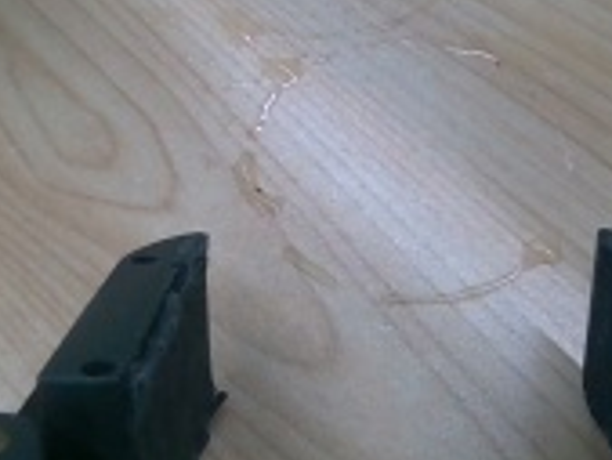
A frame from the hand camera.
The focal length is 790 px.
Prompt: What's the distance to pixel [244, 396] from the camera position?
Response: 109 millimeters

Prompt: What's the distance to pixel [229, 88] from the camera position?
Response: 138 millimeters

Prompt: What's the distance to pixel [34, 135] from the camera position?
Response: 134 millimeters

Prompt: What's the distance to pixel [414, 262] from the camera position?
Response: 119 millimeters

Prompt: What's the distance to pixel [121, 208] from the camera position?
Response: 126 millimeters

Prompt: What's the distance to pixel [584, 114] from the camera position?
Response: 133 millimeters

